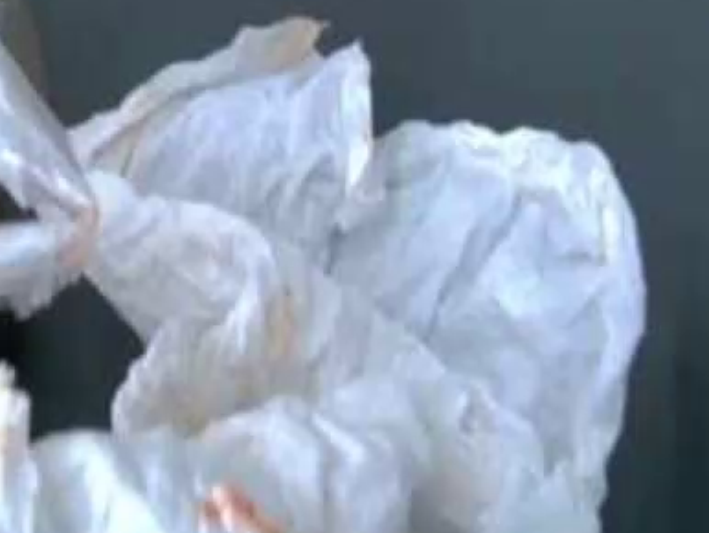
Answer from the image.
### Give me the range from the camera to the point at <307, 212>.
I'd say 0.110 m.

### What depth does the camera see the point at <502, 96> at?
The point at <502, 96> sits about 0.141 m away.

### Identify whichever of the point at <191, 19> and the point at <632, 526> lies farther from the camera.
It's the point at <191, 19>.

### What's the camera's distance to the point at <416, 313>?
Maybe 0.106 m.

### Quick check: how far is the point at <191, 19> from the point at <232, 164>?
Around 0.036 m.

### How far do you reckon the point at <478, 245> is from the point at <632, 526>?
It comes to 0.037 m.

